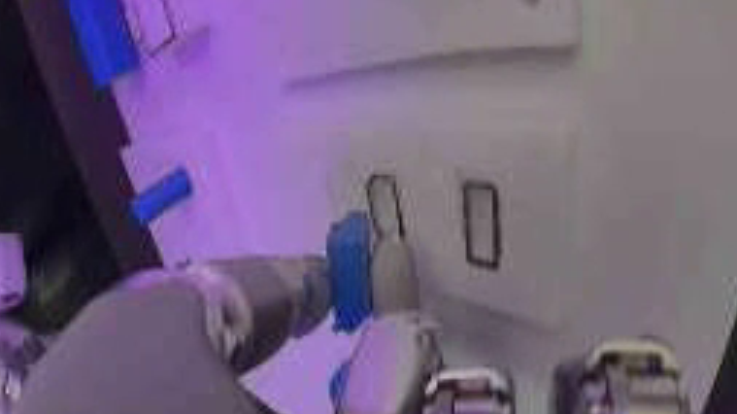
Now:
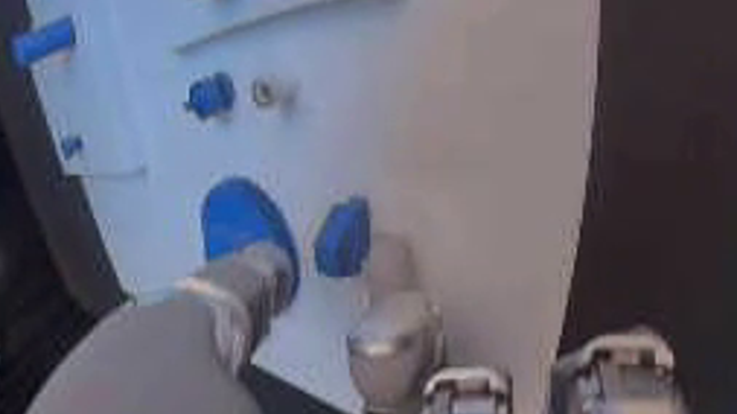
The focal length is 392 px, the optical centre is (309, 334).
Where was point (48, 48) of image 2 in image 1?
[163, 203]
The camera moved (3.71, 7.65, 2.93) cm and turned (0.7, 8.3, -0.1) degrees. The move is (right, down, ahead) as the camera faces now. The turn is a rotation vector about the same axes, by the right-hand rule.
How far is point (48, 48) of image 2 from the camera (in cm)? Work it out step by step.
In image 1: (163, 203)
Lens distortion: too large to triangulate
Depth ≈ 17.8 cm
